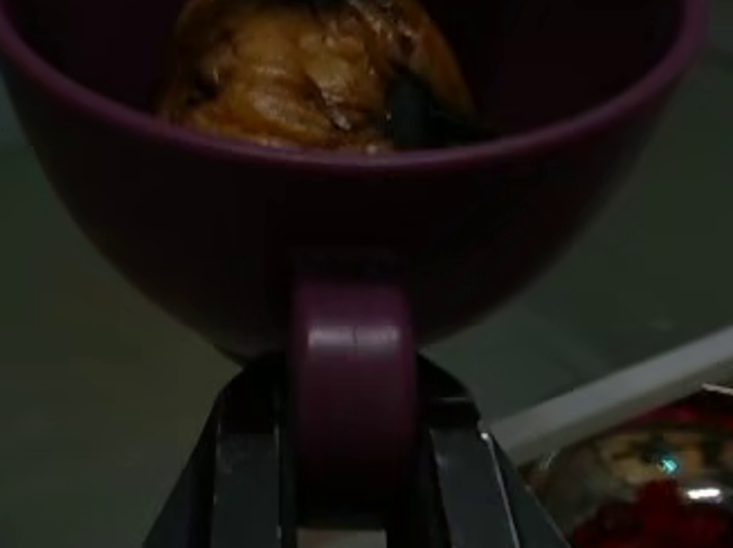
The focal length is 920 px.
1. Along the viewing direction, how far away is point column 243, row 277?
That's 11.0 cm.
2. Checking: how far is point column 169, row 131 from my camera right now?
Point column 169, row 131 sits about 9.7 cm away.
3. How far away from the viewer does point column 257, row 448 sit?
8.4 cm.
